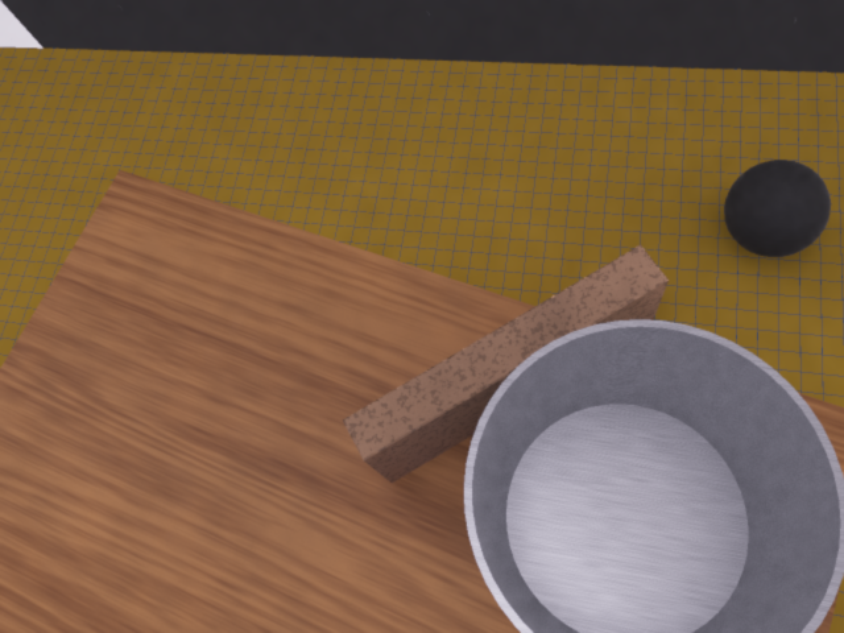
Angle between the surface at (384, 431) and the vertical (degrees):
90
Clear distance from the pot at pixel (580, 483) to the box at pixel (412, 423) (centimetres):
0.6
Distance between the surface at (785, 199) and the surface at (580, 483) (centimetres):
16.7
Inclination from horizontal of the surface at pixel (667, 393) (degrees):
79
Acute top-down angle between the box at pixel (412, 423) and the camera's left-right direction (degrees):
29
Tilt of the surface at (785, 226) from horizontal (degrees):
49
